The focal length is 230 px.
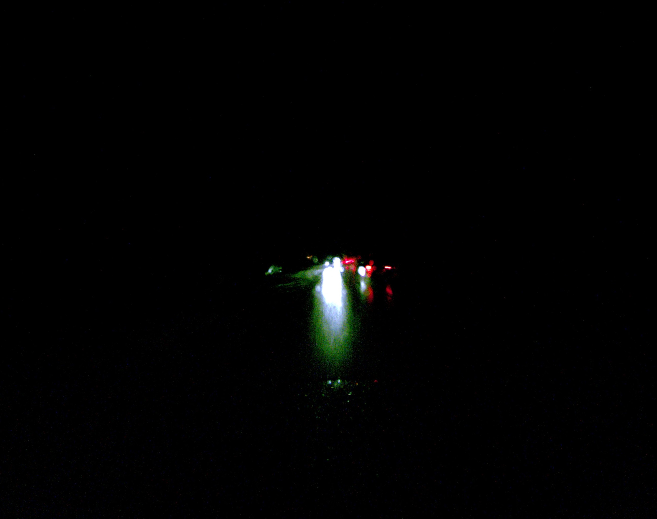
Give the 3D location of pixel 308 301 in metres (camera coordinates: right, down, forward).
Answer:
(-0.85, 1.61, 9.35)

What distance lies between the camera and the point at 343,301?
29.7 ft

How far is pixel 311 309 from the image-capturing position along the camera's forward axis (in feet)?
26.4

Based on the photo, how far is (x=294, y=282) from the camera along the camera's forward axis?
1807 cm

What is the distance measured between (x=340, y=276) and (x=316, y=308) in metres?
12.9

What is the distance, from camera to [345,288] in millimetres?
13129

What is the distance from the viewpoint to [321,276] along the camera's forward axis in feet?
75.0

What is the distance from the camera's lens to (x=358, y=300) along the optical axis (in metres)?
9.20

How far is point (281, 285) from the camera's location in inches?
645

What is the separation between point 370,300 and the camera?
9200 millimetres

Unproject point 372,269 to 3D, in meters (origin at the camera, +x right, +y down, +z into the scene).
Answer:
(2.68, 0.42, 14.30)

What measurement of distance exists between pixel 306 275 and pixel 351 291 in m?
12.2

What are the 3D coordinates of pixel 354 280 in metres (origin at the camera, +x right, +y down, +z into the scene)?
(1.85, 1.38, 17.13)

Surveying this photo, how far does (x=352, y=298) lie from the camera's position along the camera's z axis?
9.84m
